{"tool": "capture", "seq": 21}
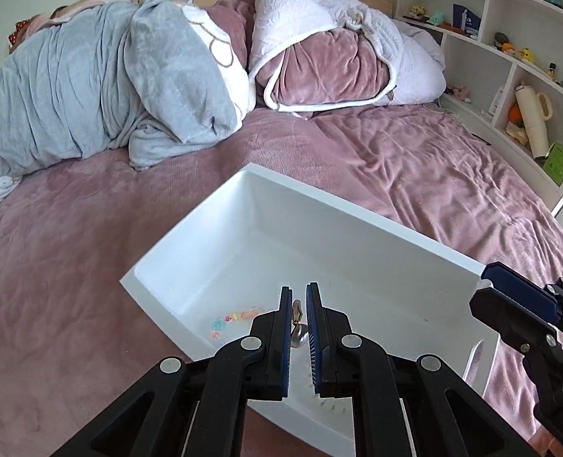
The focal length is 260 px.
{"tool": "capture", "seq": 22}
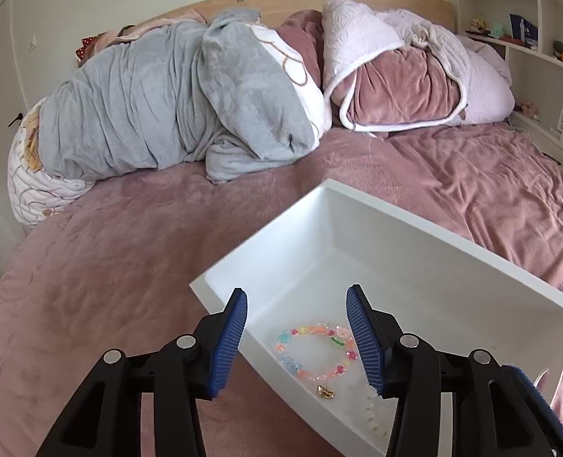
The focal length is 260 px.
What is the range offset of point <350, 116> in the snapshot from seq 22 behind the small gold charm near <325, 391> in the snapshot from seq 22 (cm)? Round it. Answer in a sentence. Relative to the camera, point <350, 116> in the snapshot from seq 22 is deeper than the small gold charm near <325, 391> in the snapshot from seq 22 by 38 centimetres.
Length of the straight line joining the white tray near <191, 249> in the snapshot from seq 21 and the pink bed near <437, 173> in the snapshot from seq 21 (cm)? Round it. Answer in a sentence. The estimated distance from the pink bed near <437, 173> in the snapshot from seq 21 to the white tray near <191, 249> in the snapshot from seq 21 is 56 centimetres.
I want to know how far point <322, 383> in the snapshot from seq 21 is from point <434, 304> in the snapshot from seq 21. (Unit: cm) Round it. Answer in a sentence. Between point <322, 383> in the snapshot from seq 21 and point <434, 304> in the snapshot from seq 21, the distance is 21 centimetres.
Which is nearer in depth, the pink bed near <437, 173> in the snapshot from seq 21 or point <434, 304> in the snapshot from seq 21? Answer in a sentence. Comparing the pink bed near <437, 173> in the snapshot from seq 21 with point <434, 304> in the snapshot from seq 21, the nearer to the camera is point <434, 304> in the snapshot from seq 21.
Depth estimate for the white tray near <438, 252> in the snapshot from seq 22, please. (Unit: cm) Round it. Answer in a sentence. The estimated depth of the white tray near <438, 252> in the snapshot from seq 22 from the camera is 19 centimetres.
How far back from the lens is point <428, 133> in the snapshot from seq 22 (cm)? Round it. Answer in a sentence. From where the picture was taken, point <428, 133> in the snapshot from seq 22 is about 64 centimetres away.
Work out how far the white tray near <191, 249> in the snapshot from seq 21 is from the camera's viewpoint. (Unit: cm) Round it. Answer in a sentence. Seen from the camera, the white tray near <191, 249> in the snapshot from seq 21 lies at a depth of 25 centimetres.
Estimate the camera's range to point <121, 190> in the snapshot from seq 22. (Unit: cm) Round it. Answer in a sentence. The distance from the camera to point <121, 190> in the snapshot from seq 22 is 63 centimetres.
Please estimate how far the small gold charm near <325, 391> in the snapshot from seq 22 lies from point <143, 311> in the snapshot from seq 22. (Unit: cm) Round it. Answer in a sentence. The 3D distance between the small gold charm near <325, 391> in the snapshot from seq 22 and point <143, 311> in the snapshot from seq 22 comes to 27 centimetres.
